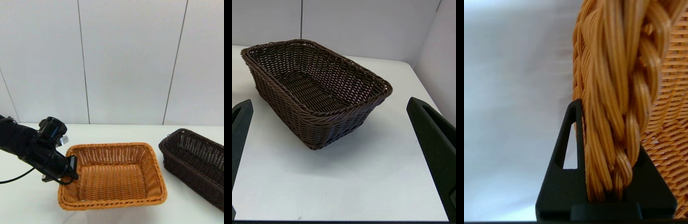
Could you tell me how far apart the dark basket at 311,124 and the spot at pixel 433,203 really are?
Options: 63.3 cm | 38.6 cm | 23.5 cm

23.5 cm

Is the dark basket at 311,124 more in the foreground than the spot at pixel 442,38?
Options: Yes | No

Yes

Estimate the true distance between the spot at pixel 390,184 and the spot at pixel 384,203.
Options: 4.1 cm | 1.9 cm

4.1 cm

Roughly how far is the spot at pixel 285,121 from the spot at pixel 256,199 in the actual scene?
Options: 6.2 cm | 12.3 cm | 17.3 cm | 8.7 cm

17.3 cm

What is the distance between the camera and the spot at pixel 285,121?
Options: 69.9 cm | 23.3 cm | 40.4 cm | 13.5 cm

40.4 cm

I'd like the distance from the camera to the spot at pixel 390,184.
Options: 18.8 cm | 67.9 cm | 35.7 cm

35.7 cm

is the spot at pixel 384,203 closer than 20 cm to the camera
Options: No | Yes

No

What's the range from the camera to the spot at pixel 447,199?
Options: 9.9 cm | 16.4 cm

9.9 cm

